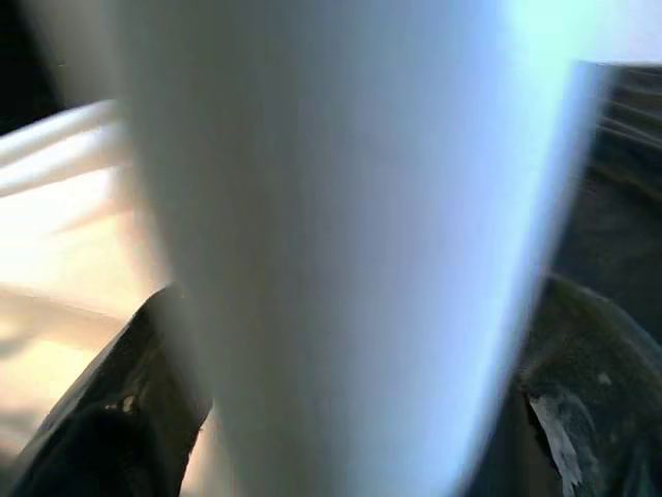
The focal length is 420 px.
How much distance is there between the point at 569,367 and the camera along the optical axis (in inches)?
2.69

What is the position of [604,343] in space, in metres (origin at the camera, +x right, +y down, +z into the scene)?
(0.044, 0.016, 0.066)

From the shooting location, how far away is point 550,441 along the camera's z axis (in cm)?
7.0

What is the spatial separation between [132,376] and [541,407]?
0.07 meters

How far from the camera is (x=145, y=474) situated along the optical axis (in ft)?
0.22

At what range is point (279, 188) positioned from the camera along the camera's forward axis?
0.10 metres

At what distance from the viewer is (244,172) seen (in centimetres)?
10.6

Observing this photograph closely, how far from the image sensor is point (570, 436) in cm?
6.7

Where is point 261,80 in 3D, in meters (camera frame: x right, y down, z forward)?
(-0.017, -0.040, 0.102)

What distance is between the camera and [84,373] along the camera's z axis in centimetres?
6.9

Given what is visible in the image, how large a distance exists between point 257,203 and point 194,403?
48 millimetres

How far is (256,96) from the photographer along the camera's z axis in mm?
104

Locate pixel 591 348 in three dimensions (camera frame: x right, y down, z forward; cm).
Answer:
(4.2, 1.7, 6.7)

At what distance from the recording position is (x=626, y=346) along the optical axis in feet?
0.21
